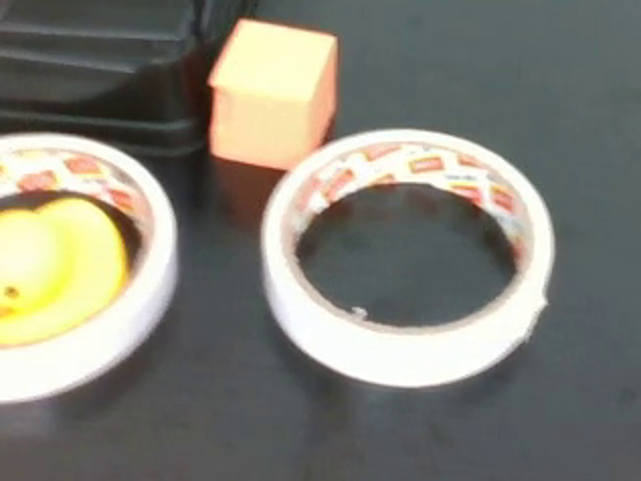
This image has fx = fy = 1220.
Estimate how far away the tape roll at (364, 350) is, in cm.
39.1
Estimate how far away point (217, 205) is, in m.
0.425
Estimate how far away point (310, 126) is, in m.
0.430
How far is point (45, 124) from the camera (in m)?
0.435
